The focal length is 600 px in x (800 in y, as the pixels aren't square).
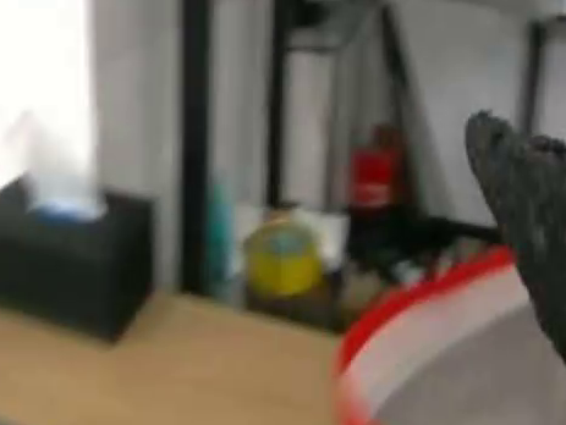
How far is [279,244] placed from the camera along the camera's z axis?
1074mm

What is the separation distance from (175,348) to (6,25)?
0.405 meters

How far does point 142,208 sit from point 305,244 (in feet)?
1.377

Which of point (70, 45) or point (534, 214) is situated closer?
point (534, 214)

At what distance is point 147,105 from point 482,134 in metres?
0.789

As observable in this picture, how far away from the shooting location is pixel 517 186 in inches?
4.55

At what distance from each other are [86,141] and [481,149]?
601 millimetres

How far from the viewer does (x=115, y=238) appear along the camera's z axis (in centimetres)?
66.7

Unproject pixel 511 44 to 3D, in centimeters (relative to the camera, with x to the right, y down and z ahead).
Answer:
(92.8, -53.0, 261.8)

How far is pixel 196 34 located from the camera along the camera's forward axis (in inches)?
32.96

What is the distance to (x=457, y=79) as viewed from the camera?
271.6cm

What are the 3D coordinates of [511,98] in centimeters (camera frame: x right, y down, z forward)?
(94.2, -37.0, 268.0)

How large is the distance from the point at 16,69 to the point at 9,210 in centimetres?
16.6

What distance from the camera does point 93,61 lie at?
2.419 feet

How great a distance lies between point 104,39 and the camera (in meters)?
0.749

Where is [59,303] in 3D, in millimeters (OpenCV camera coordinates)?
(-262, 81, 678)

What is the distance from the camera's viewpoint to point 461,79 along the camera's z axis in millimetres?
2711

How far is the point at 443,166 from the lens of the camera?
111.27 inches

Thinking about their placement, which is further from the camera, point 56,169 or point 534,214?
point 56,169

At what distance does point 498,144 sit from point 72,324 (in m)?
0.638
